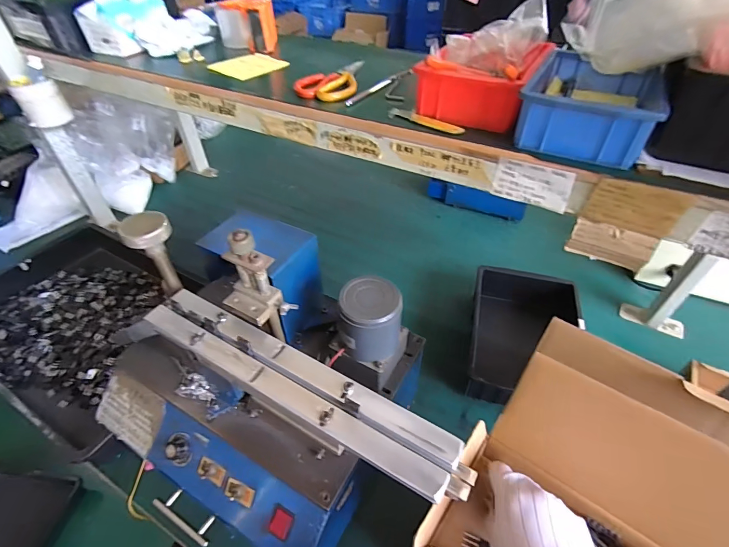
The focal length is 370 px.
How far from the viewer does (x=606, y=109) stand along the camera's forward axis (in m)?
0.364

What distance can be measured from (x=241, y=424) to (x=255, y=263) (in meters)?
0.222

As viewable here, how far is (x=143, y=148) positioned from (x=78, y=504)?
1.155 meters

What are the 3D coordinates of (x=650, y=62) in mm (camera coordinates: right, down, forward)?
(301, -223, 402)

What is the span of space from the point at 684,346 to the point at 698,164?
579 millimetres

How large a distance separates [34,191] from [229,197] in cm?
52.0

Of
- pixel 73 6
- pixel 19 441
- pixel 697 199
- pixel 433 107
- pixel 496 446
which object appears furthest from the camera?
pixel 19 441

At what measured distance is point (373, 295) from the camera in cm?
44.5

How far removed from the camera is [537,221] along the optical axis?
102.9cm

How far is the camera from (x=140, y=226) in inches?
15.46

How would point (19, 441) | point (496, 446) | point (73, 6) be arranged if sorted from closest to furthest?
point (496, 446), point (73, 6), point (19, 441)

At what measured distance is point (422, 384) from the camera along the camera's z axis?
0.713 metres

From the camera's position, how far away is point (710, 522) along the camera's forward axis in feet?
1.069

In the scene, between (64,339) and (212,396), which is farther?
(64,339)

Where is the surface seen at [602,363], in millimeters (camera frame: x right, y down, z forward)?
(244, 92, 385)

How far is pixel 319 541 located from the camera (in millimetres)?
402

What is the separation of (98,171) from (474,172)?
1155 millimetres

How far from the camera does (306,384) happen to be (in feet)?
1.177

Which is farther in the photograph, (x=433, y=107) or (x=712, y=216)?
(x=433, y=107)

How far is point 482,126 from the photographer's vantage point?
0.465 meters

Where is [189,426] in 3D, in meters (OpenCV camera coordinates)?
(-0.224, 0.196, 0.475)

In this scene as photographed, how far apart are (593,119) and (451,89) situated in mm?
160

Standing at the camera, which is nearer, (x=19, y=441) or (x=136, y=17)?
(x=136, y=17)
